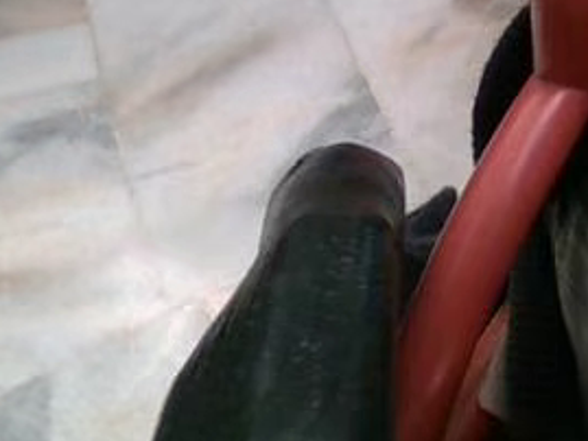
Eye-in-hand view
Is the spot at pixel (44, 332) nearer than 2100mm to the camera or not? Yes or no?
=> Yes
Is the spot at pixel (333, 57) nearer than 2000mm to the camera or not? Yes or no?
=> Yes
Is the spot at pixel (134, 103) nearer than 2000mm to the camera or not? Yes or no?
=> Yes
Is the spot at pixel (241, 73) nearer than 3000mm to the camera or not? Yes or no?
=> Yes
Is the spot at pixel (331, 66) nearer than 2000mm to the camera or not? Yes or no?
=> Yes
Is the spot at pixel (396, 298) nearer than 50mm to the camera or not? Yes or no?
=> No
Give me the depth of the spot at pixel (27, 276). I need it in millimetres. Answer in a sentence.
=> The distance between the camera and the spot at pixel (27, 276) comes out to 1053mm.
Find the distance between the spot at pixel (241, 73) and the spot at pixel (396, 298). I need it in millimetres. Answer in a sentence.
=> From the spot at pixel (241, 73) to the spot at pixel (396, 298) it is 1102mm.
